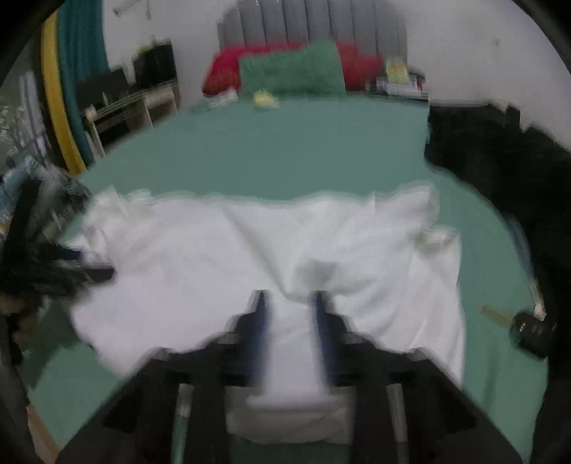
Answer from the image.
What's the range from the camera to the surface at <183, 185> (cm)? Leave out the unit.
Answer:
31.3
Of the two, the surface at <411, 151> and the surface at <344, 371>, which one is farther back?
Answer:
surface at <411, 151>
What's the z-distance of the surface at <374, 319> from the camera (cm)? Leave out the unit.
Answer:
13.3
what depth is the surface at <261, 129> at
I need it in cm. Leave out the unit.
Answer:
48.4
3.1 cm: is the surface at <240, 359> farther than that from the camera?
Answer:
Yes.
